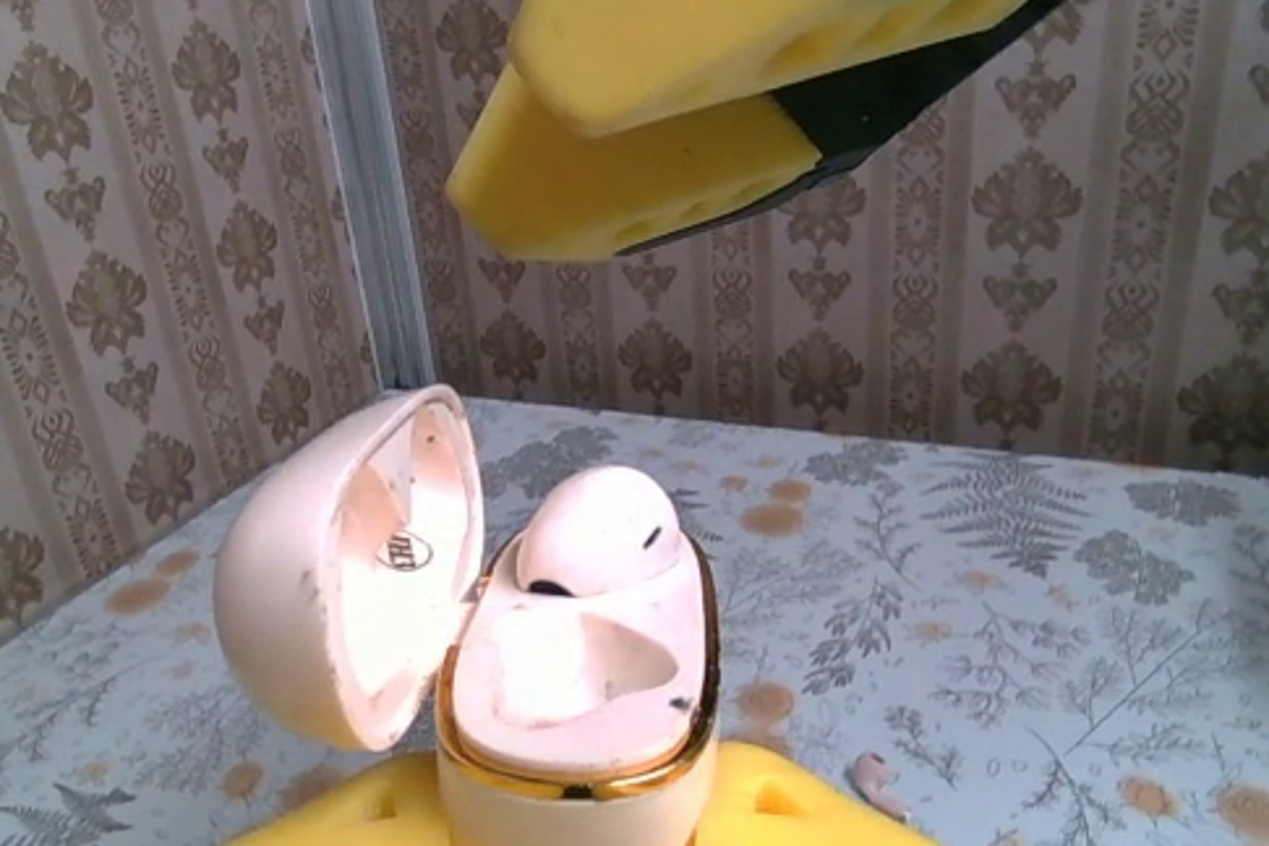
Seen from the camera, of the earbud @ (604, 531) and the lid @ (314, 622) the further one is the earbud.
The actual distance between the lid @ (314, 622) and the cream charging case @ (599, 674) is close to 1 inch.
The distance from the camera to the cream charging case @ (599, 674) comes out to 3 inches.
